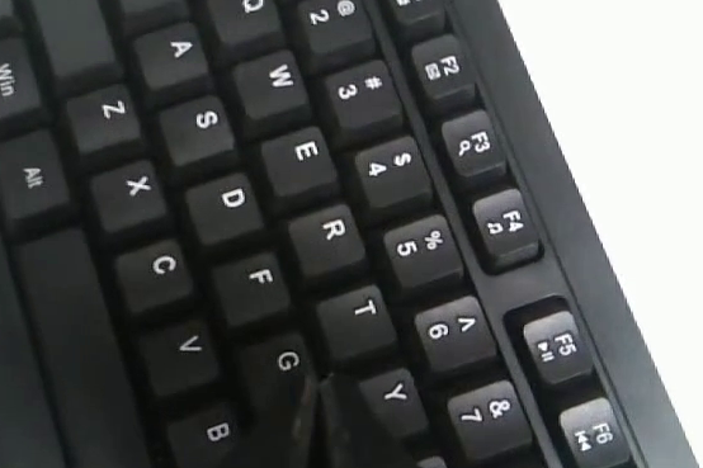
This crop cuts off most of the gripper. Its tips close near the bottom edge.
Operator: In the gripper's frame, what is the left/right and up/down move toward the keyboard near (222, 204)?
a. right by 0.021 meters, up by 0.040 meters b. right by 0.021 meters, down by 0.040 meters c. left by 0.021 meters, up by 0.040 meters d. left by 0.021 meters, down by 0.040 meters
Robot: c
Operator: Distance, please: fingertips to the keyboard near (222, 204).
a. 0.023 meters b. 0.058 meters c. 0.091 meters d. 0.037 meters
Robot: b
